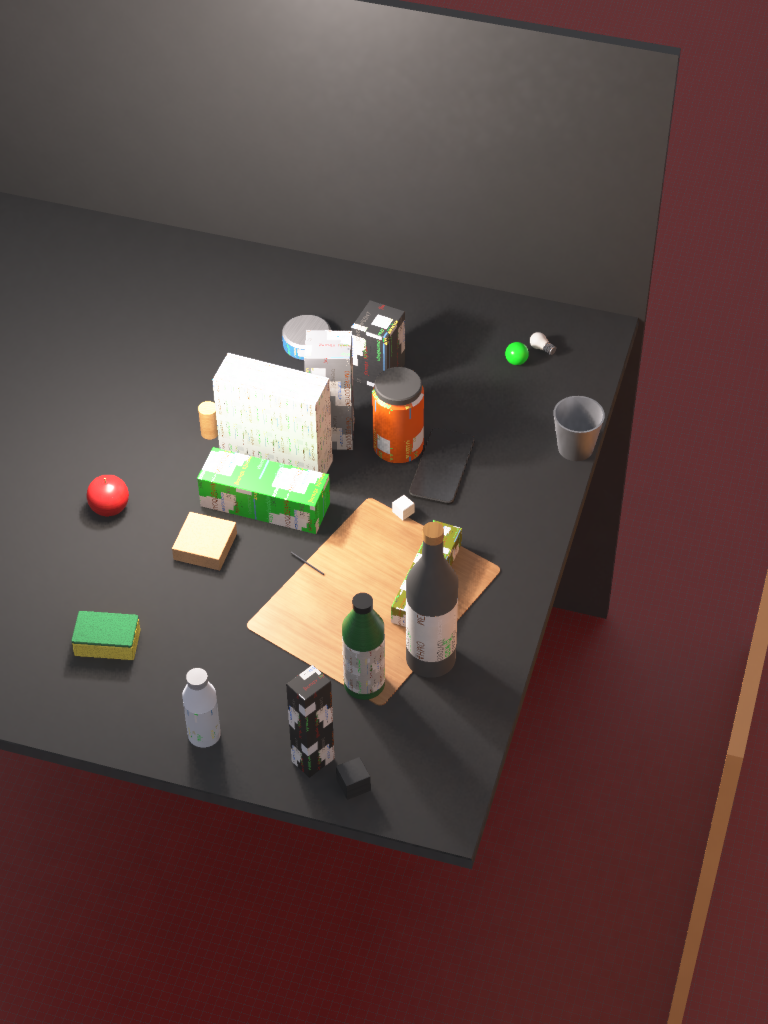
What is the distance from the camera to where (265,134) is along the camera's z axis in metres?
3.46

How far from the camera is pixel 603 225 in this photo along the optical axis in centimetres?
339.2

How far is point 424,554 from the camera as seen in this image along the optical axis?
283.5cm

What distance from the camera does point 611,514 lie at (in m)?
3.93

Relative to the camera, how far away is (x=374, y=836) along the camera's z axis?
2.84m

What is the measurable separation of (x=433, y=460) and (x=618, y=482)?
0.68 metres

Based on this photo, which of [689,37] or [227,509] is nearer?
[227,509]

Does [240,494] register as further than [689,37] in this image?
No

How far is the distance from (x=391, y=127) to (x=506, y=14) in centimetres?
235.0

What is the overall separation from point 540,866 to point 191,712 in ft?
3.78

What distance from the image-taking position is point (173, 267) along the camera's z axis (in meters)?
3.62

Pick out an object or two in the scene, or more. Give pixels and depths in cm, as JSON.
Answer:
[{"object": "sponge", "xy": [106, 635], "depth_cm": 302.3}, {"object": "bulb", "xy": [542, 343], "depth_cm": 345.1}]

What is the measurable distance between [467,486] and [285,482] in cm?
30.6

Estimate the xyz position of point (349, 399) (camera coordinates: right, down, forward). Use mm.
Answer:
(-56, -182, 3229)

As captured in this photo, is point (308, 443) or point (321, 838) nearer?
point (308, 443)

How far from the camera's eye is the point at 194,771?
2.91 m

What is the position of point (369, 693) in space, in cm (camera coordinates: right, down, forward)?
(-2.2, 27.1, 297.5)

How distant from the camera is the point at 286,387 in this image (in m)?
3.14
